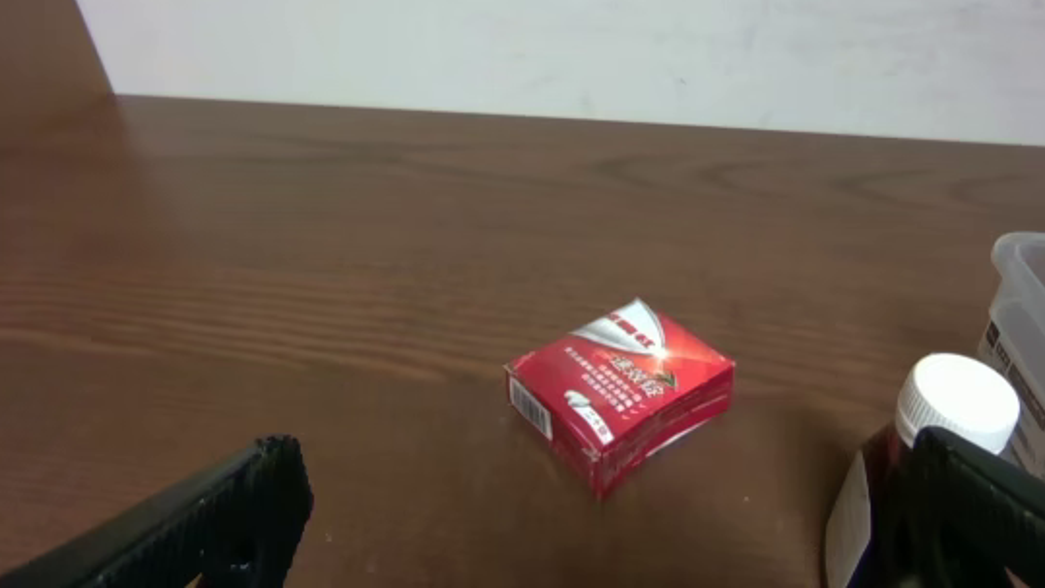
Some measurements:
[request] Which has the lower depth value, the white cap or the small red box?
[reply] The white cap is closer.
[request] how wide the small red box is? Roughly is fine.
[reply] Approximately 3 inches.
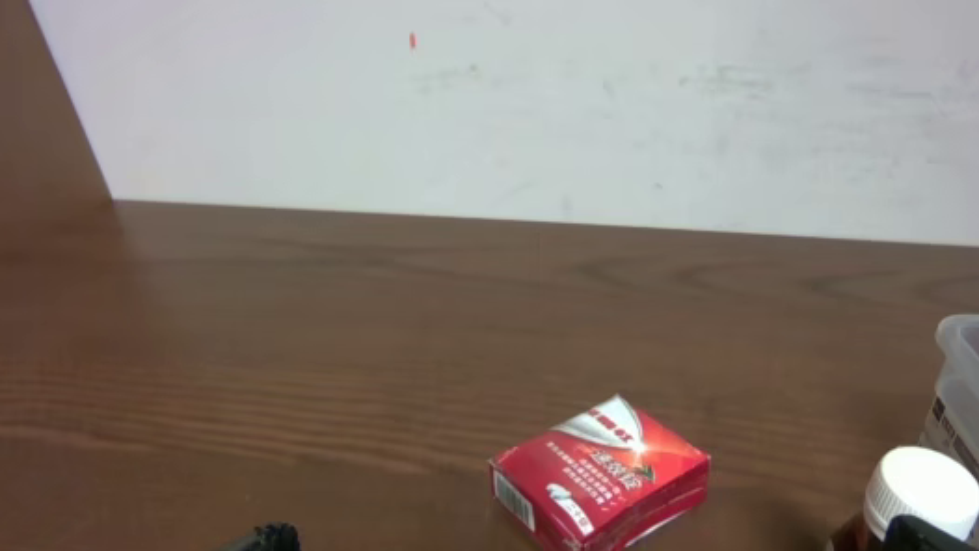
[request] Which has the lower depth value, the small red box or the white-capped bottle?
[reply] The white-capped bottle is closer.
